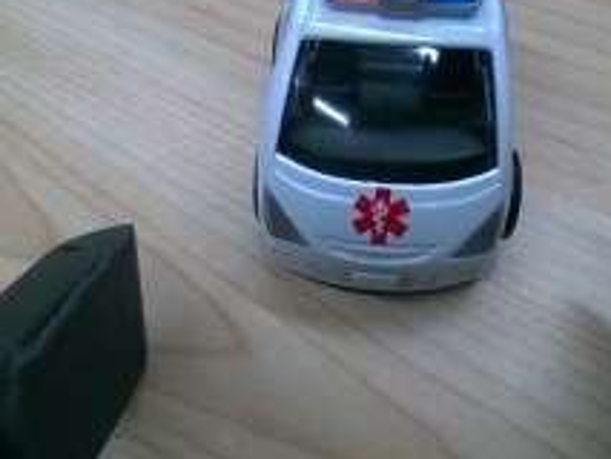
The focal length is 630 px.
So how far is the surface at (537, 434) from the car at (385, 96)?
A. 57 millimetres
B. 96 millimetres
A
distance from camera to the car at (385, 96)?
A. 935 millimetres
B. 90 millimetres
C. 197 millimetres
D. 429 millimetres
B
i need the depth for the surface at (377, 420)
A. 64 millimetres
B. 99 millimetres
B
